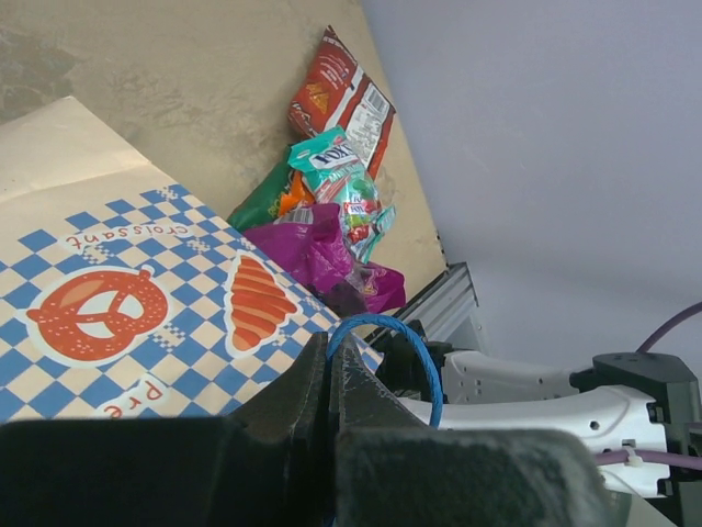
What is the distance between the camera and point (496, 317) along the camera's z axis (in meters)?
0.872

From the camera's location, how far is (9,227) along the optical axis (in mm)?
219

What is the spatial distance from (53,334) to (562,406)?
30.4 cm

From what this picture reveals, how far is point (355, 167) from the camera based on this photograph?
539 millimetres

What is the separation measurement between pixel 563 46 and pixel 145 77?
1.833 feet

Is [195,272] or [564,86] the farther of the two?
[564,86]

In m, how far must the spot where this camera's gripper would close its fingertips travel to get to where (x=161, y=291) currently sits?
0.119

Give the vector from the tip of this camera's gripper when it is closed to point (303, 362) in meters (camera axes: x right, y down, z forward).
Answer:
(-0.005, 0.000, -0.039)

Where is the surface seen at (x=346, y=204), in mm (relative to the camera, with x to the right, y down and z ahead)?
(-12, -73, 500)

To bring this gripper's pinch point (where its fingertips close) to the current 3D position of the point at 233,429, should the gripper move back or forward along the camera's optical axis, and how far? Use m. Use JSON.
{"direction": "back", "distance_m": 0.111}

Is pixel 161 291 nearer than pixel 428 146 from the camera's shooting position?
Yes

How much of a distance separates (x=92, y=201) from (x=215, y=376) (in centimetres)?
13.2

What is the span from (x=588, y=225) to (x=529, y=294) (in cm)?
17.5

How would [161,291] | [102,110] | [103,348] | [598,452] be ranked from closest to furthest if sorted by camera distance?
1. [103,348]
2. [161,291]
3. [598,452]
4. [102,110]

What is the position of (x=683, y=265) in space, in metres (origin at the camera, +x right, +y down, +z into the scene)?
(0.485, -0.003, 0.625)

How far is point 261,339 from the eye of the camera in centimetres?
22.2

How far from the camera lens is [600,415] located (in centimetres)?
27.6

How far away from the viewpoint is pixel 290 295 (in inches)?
9.95

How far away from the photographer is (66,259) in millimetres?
216

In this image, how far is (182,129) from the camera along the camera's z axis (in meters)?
0.475

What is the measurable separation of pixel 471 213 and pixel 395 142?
0.197 m

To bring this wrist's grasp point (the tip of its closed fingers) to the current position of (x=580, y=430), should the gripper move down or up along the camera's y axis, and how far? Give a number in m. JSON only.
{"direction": "down", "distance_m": 0.082}

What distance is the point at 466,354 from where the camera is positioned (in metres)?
0.532

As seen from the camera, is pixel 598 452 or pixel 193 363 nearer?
pixel 193 363

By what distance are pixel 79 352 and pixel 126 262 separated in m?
0.053

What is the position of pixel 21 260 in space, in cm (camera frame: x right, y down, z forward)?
(-16.7, -0.3, 21.0)

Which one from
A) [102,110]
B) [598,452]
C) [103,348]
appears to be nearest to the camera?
[103,348]
